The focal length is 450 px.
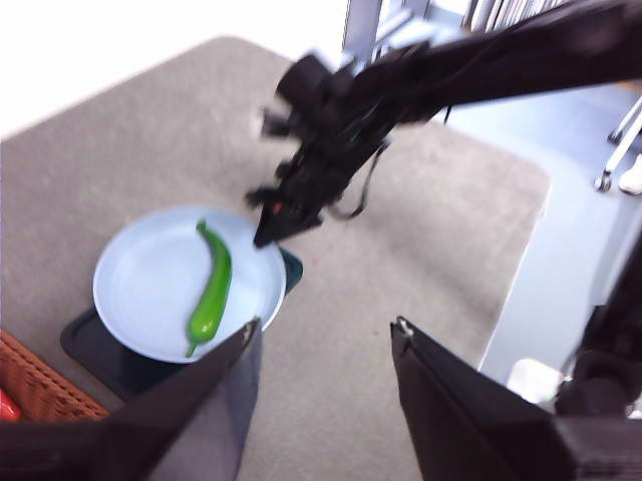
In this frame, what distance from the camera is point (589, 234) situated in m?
2.04

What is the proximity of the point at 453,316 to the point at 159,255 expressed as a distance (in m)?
0.40

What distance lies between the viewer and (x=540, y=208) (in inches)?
31.08

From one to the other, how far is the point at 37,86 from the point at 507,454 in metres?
0.88

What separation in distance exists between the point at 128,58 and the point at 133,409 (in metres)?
0.93

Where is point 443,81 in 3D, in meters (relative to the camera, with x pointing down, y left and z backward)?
(-0.141, -0.102, -0.404)

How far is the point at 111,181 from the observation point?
2.281 feet

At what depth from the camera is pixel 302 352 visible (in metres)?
0.55

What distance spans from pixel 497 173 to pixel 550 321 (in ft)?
3.53

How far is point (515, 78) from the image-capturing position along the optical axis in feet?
1.24

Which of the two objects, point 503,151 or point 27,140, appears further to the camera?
point 503,151

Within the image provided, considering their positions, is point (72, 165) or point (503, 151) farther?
point (503, 151)

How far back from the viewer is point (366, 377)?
1.759 feet

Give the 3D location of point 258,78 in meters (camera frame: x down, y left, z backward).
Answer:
(-0.339, 0.146, -0.951)

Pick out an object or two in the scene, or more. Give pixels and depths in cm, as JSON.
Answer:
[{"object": "plate", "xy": [150, 291], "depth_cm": 56.8}, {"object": "pepper", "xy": [211, 291], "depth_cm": 56.2}]

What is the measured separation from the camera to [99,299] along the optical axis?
0.53 metres

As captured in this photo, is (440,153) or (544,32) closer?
(544,32)

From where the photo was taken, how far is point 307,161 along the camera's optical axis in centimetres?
48.3
